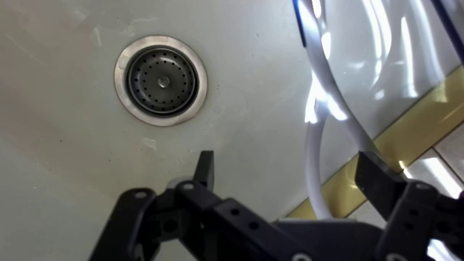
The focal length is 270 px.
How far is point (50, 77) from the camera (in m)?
0.31
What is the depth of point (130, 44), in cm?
30.6
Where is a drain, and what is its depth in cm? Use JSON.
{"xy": [160, 73], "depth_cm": 32.6}
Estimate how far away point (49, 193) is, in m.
0.35
